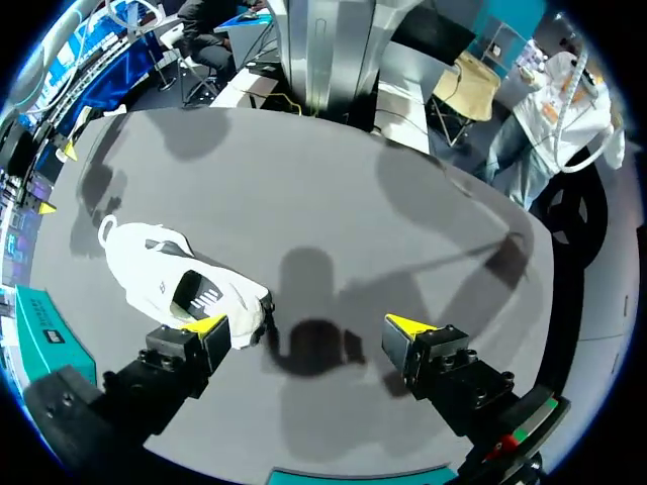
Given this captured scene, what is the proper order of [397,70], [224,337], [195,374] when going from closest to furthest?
1. [195,374]
2. [224,337]
3. [397,70]

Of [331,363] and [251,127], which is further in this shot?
[251,127]

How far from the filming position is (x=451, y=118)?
1370 mm

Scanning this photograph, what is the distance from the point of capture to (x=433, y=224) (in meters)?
0.311

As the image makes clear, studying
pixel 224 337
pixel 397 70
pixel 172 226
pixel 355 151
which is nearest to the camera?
pixel 224 337

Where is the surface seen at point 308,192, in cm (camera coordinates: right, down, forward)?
(-1.1, -7.3, 31.1)

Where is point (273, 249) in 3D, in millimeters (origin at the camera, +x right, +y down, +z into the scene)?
(-58, 10, 287)

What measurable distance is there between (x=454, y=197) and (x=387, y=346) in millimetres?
349

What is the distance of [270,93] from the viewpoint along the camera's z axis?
651 millimetres

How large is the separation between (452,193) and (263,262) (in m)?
0.346

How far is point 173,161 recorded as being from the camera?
0.315m

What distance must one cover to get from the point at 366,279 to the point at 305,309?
0.298 feet

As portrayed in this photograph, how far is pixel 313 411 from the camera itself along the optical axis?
0.229m

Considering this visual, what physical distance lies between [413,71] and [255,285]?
3.569ft

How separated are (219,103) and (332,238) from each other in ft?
2.376

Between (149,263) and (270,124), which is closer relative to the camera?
(149,263)

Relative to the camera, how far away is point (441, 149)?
1314 mm

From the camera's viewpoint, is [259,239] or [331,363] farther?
[259,239]

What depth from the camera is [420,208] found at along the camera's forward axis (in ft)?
1.040

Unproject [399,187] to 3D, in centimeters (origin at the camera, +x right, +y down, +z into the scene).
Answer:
(13.6, -8.9, 32.4)

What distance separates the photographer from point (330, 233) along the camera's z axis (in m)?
0.297

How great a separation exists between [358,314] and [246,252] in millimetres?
174

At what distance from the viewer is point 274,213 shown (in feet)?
0.983
